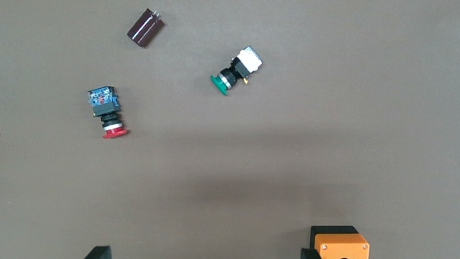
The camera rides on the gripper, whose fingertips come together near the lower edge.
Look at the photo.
Operator: Estimate the straight-line distance from the gripper tips to the orange box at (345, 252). Answer in m. Format: JSON
Robot: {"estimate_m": 0.409}
